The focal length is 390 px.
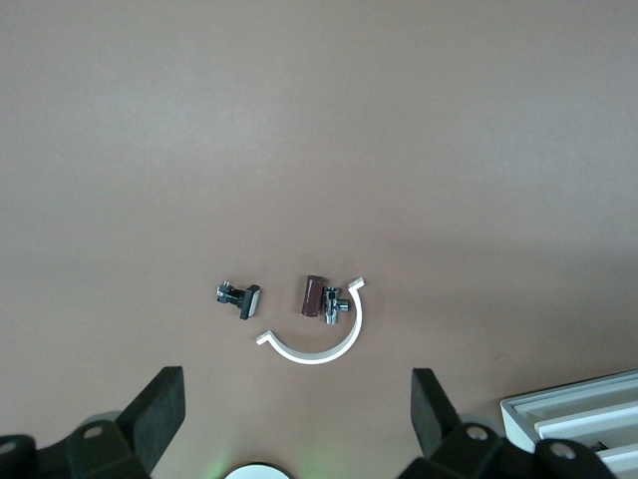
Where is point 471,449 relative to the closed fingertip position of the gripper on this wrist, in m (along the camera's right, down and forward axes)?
(0.049, -0.009, -0.066)

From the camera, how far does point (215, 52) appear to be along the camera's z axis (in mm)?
562

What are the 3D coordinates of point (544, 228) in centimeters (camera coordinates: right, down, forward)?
(35.3, -2.5, 60.8)

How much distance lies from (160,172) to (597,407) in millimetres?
797

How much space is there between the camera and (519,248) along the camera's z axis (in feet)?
2.014

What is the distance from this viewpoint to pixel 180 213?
0.604 meters

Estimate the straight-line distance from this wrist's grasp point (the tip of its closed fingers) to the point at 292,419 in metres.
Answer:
0.559

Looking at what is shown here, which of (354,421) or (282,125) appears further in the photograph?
(354,421)

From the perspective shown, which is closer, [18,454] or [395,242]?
[18,454]

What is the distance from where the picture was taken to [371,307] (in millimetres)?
631

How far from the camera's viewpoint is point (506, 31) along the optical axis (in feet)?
1.828

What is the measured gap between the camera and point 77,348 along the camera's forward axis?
643mm

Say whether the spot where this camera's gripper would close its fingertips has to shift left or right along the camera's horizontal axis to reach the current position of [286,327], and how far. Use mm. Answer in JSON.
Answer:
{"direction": "left", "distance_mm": 48}

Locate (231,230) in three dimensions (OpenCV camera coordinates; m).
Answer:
(-0.142, -0.022, 0.609)

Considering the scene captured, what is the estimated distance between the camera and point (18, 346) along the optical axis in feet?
2.108

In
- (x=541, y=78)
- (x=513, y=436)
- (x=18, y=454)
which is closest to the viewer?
(x=18, y=454)

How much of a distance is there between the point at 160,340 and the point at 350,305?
32.0cm

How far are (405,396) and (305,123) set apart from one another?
1.573ft

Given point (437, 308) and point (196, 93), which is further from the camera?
point (437, 308)

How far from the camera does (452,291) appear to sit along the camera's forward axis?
0.626m

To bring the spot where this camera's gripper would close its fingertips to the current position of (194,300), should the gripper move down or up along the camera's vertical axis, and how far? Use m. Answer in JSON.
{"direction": "down", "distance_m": 0.031}

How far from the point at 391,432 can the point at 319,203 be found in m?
0.418

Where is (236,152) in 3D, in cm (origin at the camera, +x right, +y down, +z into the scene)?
(-13.0, -13.9, 58.8)

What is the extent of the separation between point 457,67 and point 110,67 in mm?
512

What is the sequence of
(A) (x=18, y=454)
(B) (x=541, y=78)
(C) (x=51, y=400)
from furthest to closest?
(C) (x=51, y=400) > (B) (x=541, y=78) > (A) (x=18, y=454)

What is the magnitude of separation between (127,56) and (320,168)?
328 millimetres

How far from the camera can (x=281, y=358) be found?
0.646m
